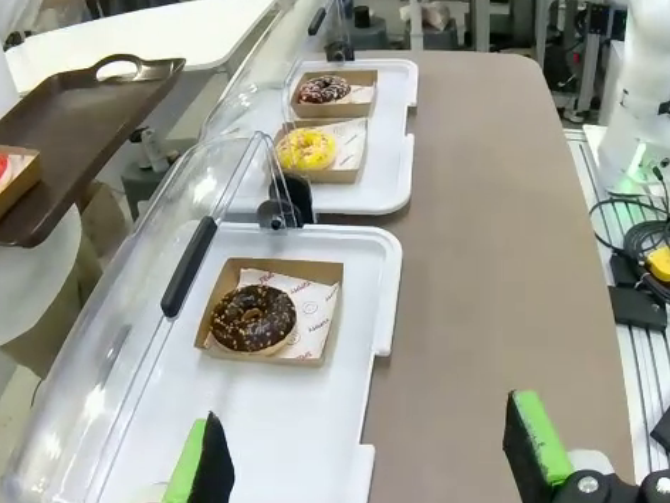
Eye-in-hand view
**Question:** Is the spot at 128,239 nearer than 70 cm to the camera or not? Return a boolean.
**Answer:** true

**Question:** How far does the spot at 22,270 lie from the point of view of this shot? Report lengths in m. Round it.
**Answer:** 0.74 m

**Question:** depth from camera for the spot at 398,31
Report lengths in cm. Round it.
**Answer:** 316 cm

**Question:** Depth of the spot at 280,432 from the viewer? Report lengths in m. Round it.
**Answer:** 0.47 m

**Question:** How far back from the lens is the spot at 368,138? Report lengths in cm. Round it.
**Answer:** 80 cm

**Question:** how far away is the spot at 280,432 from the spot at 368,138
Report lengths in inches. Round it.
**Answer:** 20 in

